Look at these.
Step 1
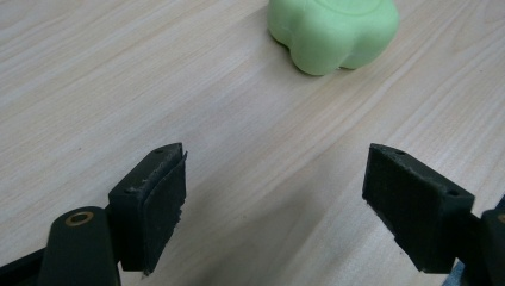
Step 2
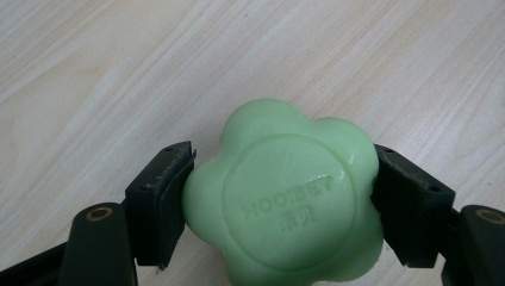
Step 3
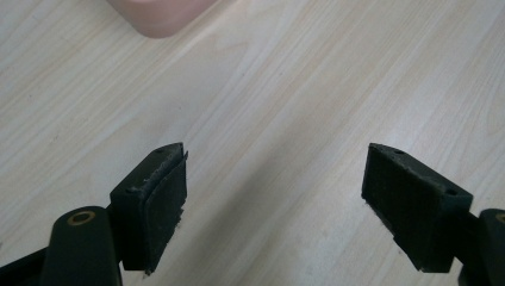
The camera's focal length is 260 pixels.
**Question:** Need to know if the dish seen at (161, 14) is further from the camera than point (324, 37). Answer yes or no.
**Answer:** no

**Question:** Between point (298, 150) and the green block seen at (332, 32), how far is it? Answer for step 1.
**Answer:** In the real scene, the green block seen at (332, 32) and point (298, 150) are separated by 5.7 centimeters, point to point.

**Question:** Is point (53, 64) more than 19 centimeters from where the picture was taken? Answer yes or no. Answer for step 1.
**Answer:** no

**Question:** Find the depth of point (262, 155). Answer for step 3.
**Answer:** Point (262, 155) lies at roughly 16.3 centimeters from the camera.

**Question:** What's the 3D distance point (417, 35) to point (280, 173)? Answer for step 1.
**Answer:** The real-world distance between point (417, 35) and point (280, 173) is approximately 13.0 centimeters.

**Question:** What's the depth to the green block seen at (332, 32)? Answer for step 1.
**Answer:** The estimated depth of the green block seen at (332, 32) from the camera is 11.6 centimeters.

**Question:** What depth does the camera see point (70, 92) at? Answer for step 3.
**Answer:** Seen from the camera, point (70, 92) lies at a depth of 16.6 centimeters.

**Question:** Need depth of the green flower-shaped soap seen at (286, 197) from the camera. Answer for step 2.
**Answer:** By my estimate, the green flower-shaped soap seen at (286, 197) is 7.4 centimeters from the camera.

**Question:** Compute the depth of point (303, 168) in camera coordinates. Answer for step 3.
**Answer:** The photo places point (303, 168) at a depth of 16.2 centimeters.

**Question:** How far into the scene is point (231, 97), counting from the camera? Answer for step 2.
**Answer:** The distance from the camera to point (231, 97) is 13.7 centimeters.

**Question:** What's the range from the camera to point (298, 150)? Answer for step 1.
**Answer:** By my estimate, point (298, 150) is 13.2 centimeters from the camera.

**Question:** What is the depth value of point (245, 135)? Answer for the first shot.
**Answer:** The distance between the lens and point (245, 135) is 13.2 centimeters.

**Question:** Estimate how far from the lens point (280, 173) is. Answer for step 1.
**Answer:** The distance between the lens and point (280, 173) is 12.7 centimeters.

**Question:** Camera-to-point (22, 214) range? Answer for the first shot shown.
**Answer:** Point (22, 214) lies at roughly 11.1 centimeters from the camera.

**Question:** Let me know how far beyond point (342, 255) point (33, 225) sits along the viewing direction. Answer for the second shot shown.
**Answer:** The range offset of point (33, 225) beyond point (342, 255) is 5.2 centimeters.

